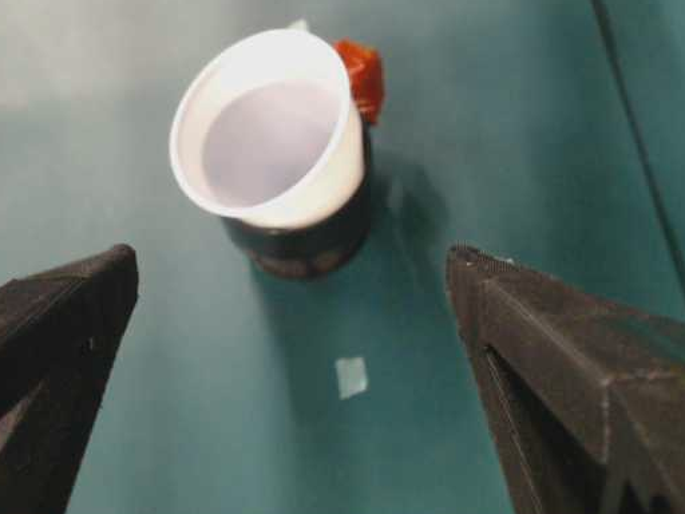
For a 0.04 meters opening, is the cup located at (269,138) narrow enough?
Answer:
No.
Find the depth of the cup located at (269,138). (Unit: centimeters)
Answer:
36.7 centimeters.
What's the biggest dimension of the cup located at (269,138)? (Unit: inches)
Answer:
4.2 inches.
